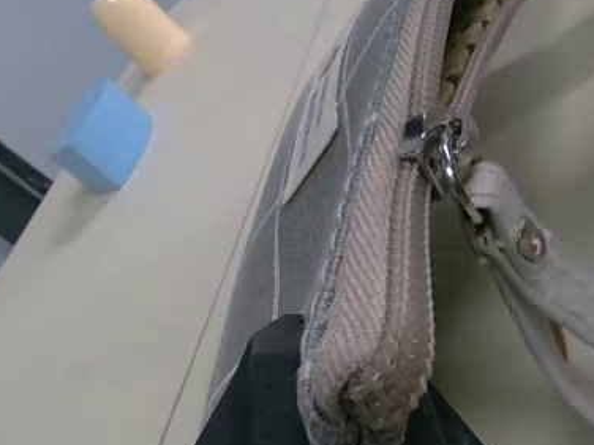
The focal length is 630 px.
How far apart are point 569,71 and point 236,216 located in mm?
157

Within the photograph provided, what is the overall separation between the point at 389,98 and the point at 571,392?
0.064 m

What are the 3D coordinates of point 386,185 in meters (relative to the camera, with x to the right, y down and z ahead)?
(0.011, -0.005, 0.082)

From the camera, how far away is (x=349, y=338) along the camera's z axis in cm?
6.1

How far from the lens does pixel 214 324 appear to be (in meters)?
0.250

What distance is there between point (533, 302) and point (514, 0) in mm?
59

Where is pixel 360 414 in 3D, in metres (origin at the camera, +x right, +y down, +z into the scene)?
(0.006, 0.019, 0.060)

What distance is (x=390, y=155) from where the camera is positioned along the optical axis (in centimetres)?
8.6

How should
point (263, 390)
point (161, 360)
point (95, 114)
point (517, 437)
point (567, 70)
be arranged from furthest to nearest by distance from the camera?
point (95, 114)
point (161, 360)
point (567, 70)
point (517, 437)
point (263, 390)

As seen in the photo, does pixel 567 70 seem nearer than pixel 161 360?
Yes

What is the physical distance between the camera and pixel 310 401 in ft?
0.199

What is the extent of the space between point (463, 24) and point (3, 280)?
1.725 ft

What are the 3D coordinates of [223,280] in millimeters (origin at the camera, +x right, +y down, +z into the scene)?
(-32, 25, 268)

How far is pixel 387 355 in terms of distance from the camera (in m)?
0.060

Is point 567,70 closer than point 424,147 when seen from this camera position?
No

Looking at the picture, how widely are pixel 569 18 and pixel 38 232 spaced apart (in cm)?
48.6

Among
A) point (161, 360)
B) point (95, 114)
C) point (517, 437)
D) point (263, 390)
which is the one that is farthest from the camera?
point (95, 114)

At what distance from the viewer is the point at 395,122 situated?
3.59 inches

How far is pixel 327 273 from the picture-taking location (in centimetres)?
7.2

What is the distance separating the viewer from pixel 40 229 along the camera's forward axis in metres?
0.570

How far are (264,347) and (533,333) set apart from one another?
2.14 inches

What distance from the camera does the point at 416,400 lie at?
0.062m

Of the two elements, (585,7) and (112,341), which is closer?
(585,7)
